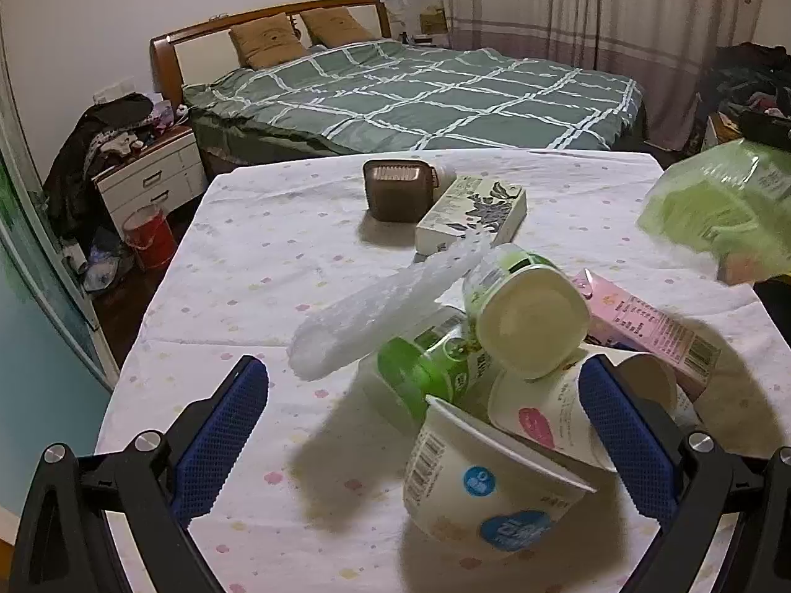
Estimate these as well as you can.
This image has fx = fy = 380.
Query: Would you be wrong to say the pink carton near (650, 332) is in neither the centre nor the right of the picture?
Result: yes
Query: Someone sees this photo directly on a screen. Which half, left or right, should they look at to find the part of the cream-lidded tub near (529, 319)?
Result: right
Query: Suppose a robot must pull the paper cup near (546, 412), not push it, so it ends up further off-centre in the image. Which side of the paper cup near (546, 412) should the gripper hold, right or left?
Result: right
